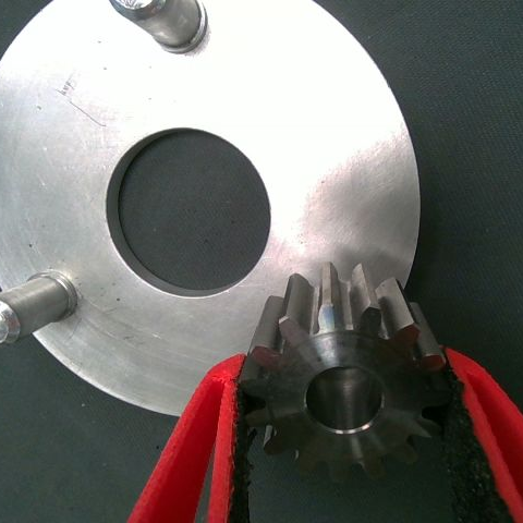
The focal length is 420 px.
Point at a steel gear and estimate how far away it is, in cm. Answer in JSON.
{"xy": [342, 376], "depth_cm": 8.2}
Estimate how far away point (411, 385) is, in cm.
7.9
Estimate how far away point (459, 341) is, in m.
0.132
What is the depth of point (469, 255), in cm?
12.5
